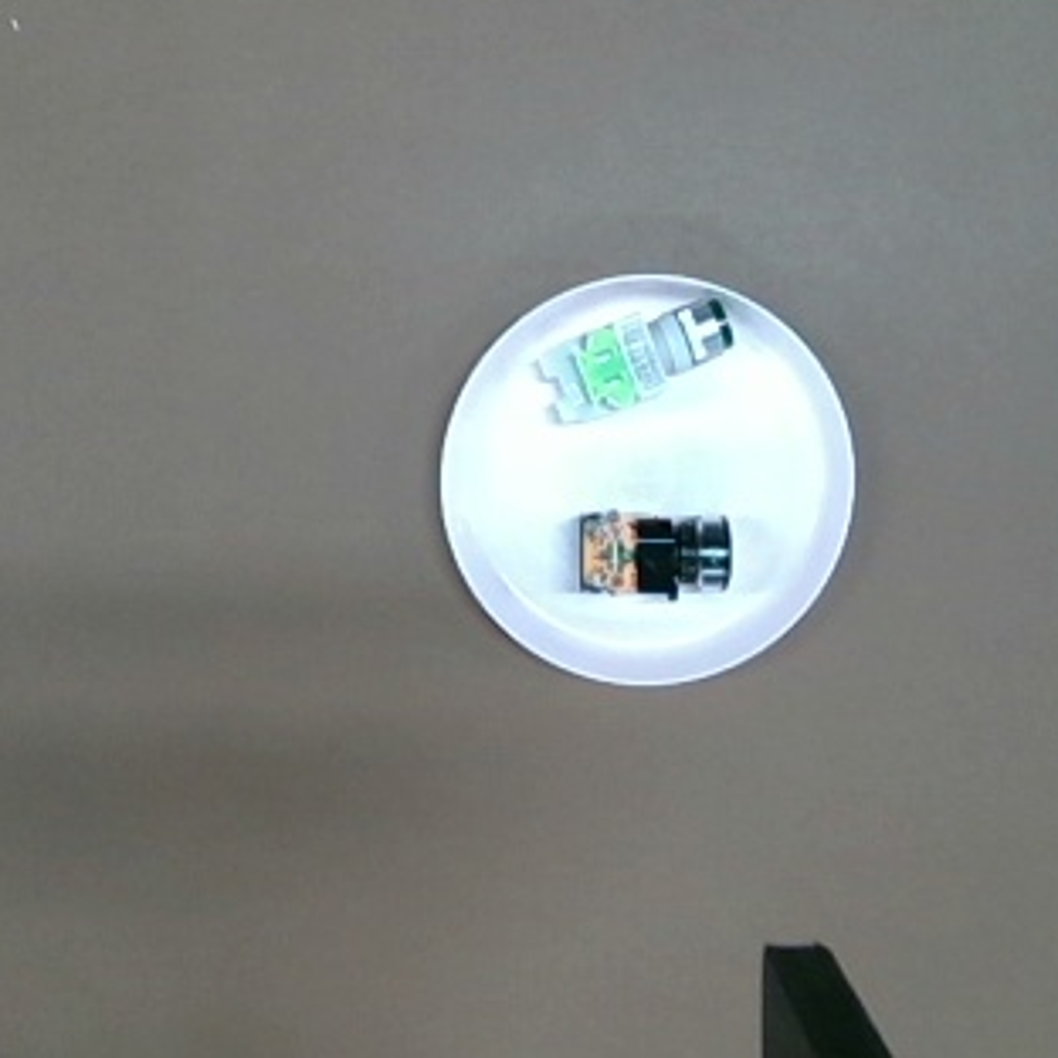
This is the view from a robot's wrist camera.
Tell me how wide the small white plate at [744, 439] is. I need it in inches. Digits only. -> 7.2
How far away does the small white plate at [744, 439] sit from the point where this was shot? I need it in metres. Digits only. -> 0.596
